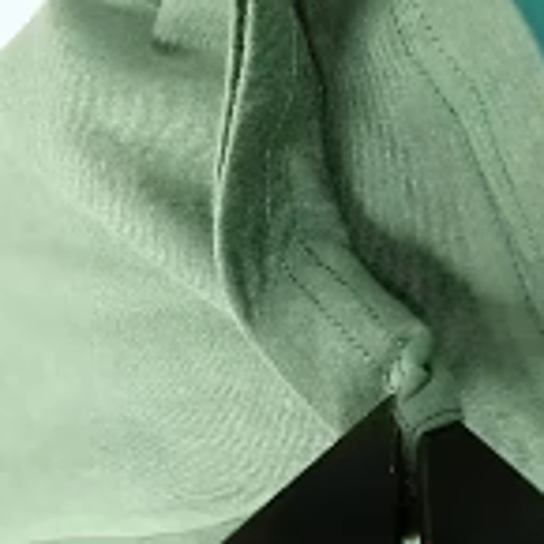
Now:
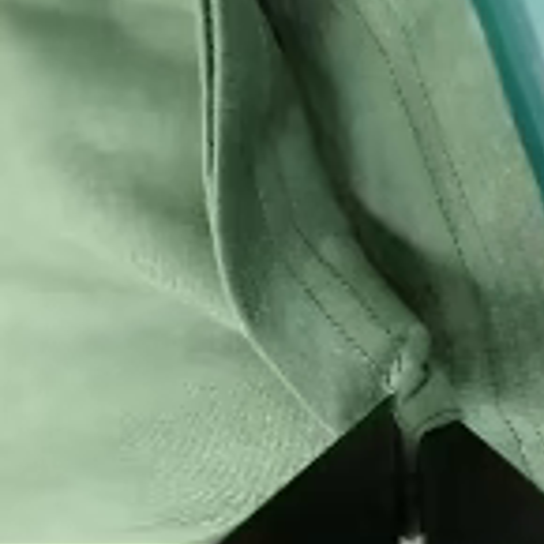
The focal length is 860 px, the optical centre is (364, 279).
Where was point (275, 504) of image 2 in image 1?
on the gripper
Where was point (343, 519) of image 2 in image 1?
on the gripper
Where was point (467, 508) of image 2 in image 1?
on the gripper
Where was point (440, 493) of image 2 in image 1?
on the gripper
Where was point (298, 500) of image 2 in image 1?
on the gripper
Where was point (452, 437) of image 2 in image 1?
on the gripper
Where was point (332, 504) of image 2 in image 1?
on the gripper
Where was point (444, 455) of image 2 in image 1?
on the gripper
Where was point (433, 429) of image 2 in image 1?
on the gripper
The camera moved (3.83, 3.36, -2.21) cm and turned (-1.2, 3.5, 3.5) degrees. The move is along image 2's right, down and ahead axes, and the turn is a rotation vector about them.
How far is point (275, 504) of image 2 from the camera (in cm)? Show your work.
In image 1: it moves with the camera, so can't triangulate
Estimated depth: about 11.9 cm
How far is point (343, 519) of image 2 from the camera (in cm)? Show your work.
In image 1: it moves with the camera, so can't triangulate
Estimated depth: about 11.5 cm
